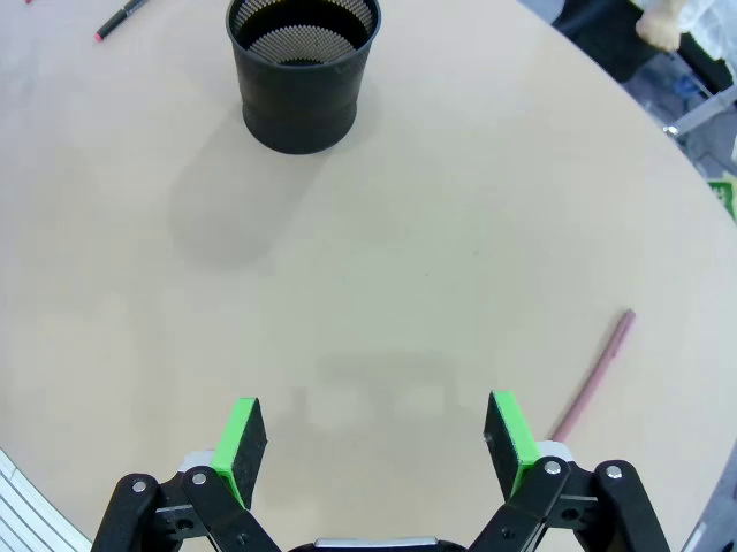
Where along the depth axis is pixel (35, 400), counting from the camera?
8.7 inches
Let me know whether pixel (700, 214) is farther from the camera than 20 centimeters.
yes
